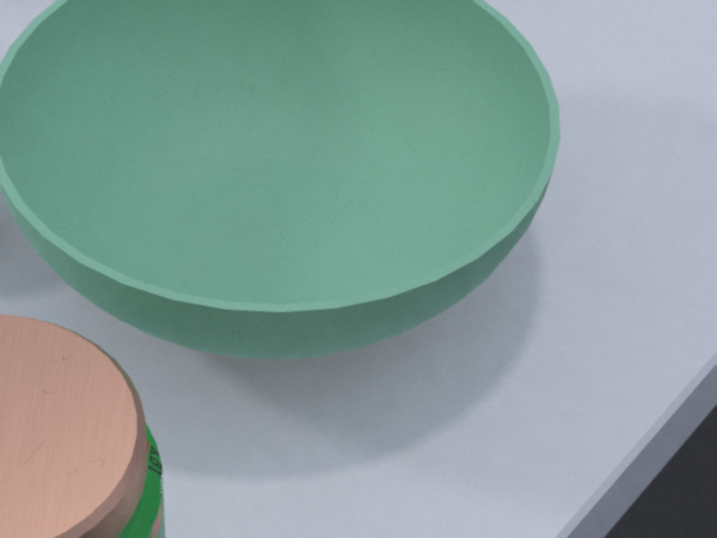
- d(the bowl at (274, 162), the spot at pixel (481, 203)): 77 millimeters.
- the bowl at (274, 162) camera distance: 703 millimeters.
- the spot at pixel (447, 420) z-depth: 629 millimeters.
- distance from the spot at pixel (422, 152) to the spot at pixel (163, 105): 89 millimeters.
